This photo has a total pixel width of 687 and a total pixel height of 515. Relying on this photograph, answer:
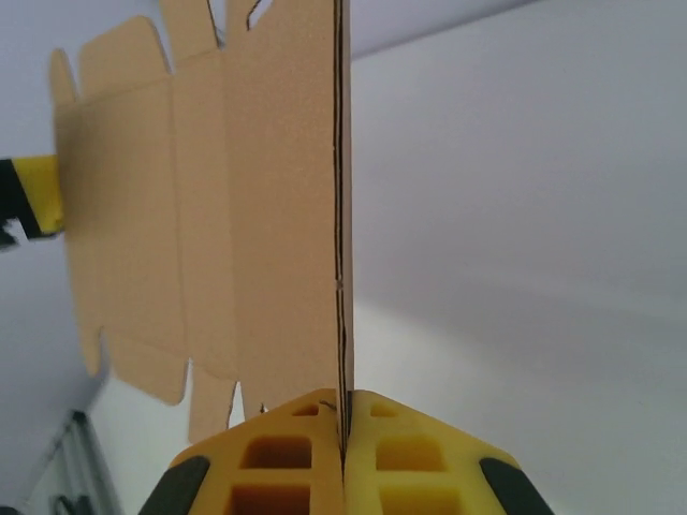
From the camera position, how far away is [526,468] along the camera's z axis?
24.7cm

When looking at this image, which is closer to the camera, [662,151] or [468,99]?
[662,151]

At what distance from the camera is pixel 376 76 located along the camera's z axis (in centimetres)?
59.0

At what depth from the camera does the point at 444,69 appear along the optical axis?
1.599 ft

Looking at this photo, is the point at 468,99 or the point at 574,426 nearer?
the point at 574,426

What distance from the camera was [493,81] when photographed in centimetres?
42.1

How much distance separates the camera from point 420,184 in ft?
1.394

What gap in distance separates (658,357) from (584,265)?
0.235 feet

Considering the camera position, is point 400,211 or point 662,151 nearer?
point 662,151

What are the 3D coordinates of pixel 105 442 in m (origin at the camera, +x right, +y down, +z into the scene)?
(-0.390, 0.302, 0.673)

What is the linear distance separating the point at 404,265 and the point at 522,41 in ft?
0.852

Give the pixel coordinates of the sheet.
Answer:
(269, 215)

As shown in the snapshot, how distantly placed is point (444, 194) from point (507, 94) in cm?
11.5

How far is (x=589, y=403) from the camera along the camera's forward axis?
0.241 meters

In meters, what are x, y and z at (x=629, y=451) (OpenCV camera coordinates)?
(0.150, 0.103, 0.219)

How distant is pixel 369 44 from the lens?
2.041ft

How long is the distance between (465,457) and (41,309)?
0.876m

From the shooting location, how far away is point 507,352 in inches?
11.30
